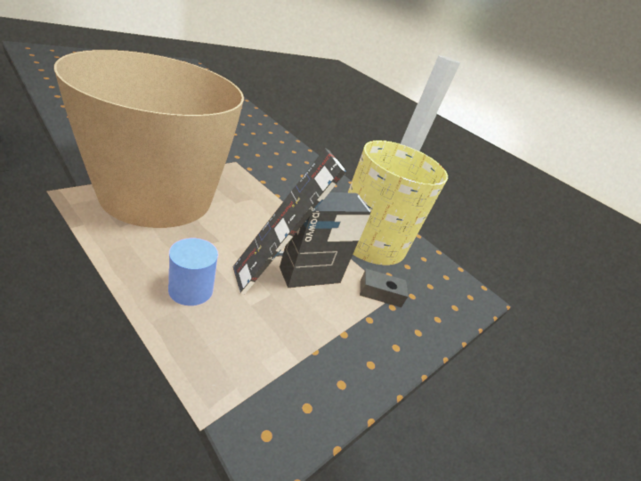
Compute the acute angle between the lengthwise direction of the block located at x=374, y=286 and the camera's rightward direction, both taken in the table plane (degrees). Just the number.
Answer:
7
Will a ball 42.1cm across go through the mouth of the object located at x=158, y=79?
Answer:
no
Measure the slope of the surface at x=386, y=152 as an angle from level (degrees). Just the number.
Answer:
90
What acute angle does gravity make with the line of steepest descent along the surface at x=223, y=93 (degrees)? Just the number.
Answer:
6
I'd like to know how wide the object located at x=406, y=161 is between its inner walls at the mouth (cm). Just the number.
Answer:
13.3
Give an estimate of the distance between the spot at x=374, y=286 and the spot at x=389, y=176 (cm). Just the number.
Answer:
15.7
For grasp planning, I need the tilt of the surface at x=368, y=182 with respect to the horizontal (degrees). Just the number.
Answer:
90
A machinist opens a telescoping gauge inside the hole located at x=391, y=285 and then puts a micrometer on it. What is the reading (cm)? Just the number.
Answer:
1.8
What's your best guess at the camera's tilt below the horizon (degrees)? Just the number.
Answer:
36
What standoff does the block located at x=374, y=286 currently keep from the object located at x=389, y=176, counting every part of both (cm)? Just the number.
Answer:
5.0
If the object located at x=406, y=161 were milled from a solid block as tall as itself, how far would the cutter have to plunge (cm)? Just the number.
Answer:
15.2
